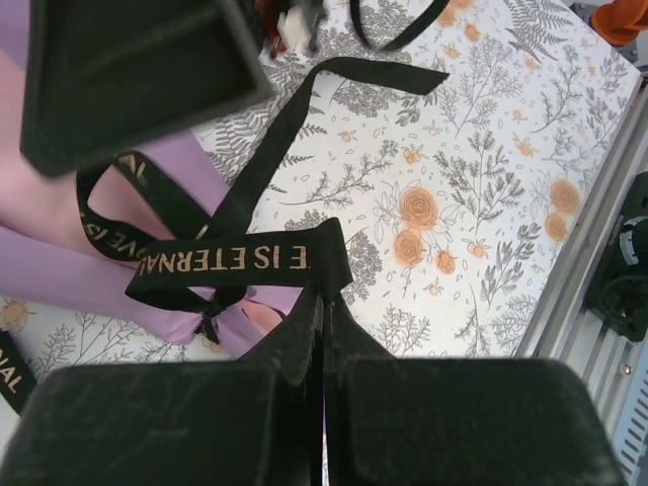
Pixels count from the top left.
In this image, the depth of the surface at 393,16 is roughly 42.0 centimeters.
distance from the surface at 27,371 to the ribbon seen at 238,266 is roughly 18.1 centimeters
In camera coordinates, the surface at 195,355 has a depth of 28.5 centimeters.
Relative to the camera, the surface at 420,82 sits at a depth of 40.7 centimeters.
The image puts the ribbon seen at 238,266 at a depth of 17.3 centimeters.
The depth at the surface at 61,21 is 9.9 centimeters.
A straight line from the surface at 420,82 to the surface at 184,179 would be 26.5 centimeters long.
